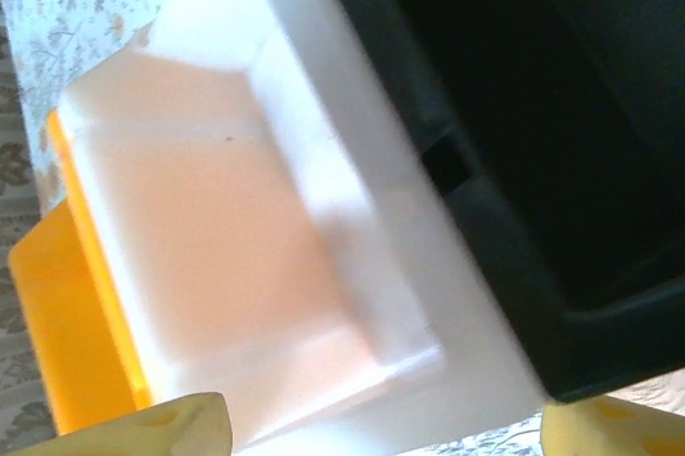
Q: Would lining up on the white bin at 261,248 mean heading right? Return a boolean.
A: false
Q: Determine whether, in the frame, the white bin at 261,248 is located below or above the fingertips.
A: above
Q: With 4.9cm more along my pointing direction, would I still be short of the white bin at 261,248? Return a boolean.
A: true
